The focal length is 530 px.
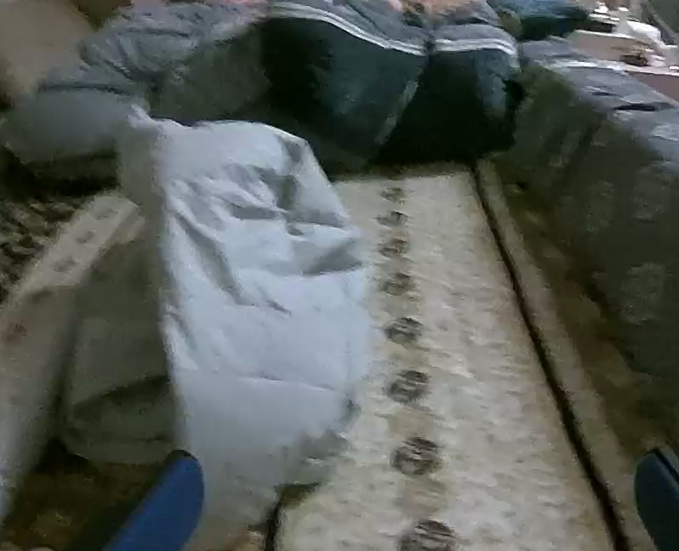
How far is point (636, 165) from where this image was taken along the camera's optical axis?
54.3 cm

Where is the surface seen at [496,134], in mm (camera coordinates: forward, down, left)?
(1036, -297, -320)

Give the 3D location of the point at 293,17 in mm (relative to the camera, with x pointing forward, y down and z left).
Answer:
(1043, -556, 113)

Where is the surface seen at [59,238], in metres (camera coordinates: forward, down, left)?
(1.021, -0.084, 0.606)

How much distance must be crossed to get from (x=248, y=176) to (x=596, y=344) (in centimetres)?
40.0

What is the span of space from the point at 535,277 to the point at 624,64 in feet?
3.487

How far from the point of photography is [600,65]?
88.4 cm

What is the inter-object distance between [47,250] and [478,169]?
90.2 cm

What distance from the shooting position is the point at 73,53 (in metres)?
1.322

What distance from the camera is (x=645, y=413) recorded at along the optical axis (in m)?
0.424

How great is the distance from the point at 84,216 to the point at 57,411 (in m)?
0.721

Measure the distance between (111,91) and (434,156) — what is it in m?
0.864

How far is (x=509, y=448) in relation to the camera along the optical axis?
43.8 centimetres

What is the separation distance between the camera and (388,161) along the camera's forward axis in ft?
3.588

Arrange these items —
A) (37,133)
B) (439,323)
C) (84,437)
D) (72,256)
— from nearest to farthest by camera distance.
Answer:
(84,437) < (439,323) < (72,256) < (37,133)

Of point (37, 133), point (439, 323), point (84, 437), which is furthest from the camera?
point (37, 133)

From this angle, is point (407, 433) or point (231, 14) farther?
point (231, 14)

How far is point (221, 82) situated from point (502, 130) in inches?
25.51

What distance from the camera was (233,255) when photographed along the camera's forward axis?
0.368 m

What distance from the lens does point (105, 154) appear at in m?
1.212

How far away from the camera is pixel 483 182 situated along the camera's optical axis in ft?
3.108

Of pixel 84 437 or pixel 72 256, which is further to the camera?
pixel 72 256

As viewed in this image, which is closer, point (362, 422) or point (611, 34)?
point (362, 422)
